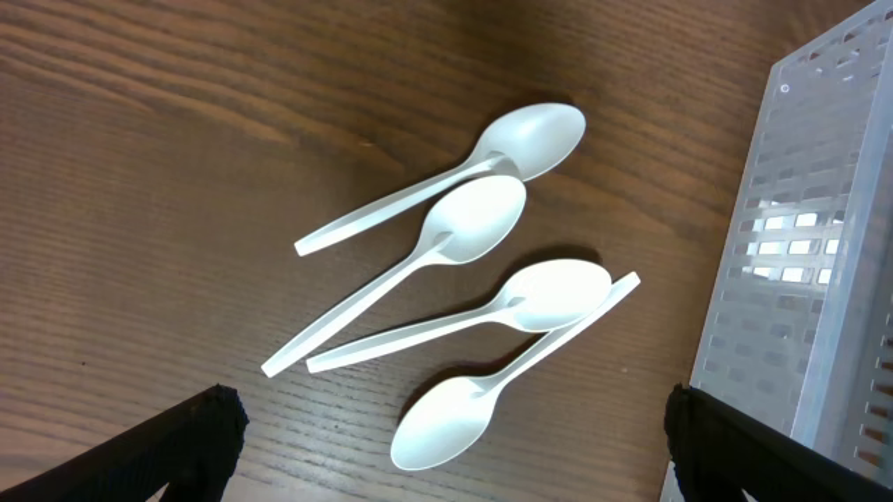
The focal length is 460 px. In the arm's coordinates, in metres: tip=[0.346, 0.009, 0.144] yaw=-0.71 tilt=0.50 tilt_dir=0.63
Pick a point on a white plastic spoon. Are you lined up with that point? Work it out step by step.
White plastic spoon: pixel (535, 134)
Spot straight below the gripper: (411, 321)
Gap right in the picture ≈ 0.064 m
Gap up in the picture ≈ 0.102 m
Picture right, in the arm's axes = (cos(yaw), sin(yaw)) = (cos(-0.71), sin(-0.71)) = (0.758, -0.652)
Picture up, in the arm's axes = (-sin(yaw), cos(yaw)) = (0.652, 0.758)
Move = gap right × picture right + gap up × picture up = 0.064 × (0.758, -0.652) + 0.102 × (0.652, 0.758) = (0.115, 0.036) m
Target = tip + move = (0.346, 0.009) + (0.115, 0.036) = (0.461, 0.045) m
Length of the move = √(0.115² + 0.036²) = 0.121 m
Lined up (within 0.02 m)? 0.121 ≥ 0.02, so no
